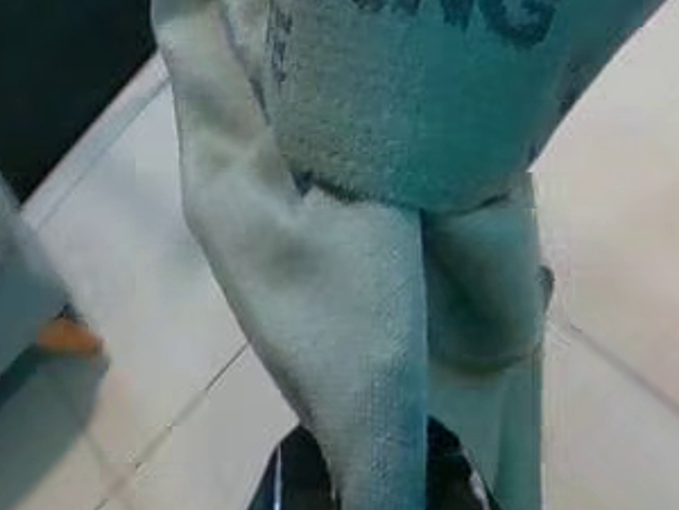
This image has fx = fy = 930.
How far away does the spot at x=286, y=295 sit from the point where this was shot? I need it in inches. Leave out the unit.
Answer: 3.9
Guess how far the cloth at x=383, y=486 is from the lens. I need it in inches. Leave out the unit.
Answer: 3.3
What's the camera depth reading for the spot at x=308, y=495? I need it in inches. Leave out the unit.
Answer: 3.5
What's the camera's distance to the spot at x=492, y=334? I need it in inches. Leave out the unit.
Answer: 4.4
How far does the spot at x=358, y=189 lie from the point of view of this shot? I need it in inches. Leave out the unit.
Answer: 3.9
The spot at x=372, y=284 is how far from the camera? I need it in inches. Leave out the unit.
Answer: 3.6
What's the depth of the spot at x=487, y=137 in this frame? I need it in inches. Leave out the unit.
Answer: 3.7
